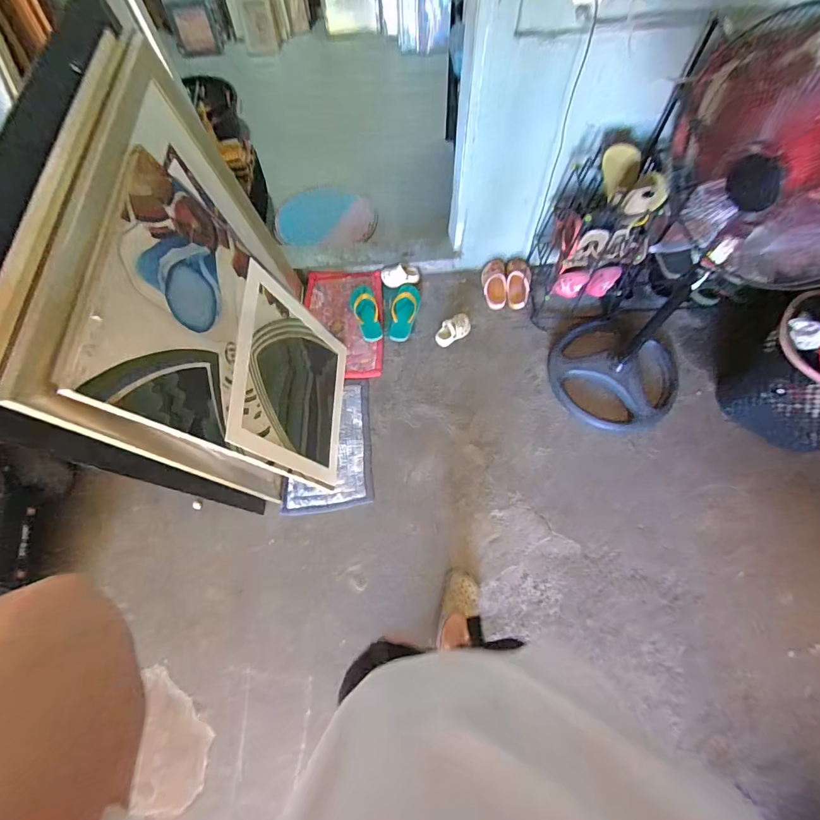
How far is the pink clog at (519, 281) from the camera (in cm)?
180.1
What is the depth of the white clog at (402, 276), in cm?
182.2
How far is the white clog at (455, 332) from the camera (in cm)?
172.0
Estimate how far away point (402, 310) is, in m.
1.722
